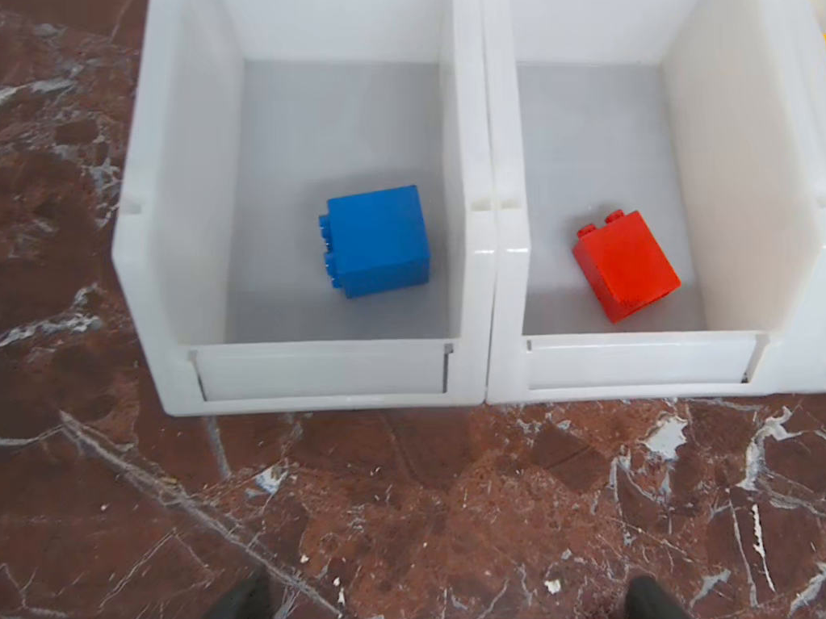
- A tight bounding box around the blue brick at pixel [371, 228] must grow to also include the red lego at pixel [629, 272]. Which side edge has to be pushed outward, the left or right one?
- Right.
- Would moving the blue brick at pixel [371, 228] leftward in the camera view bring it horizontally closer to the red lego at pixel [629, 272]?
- No.
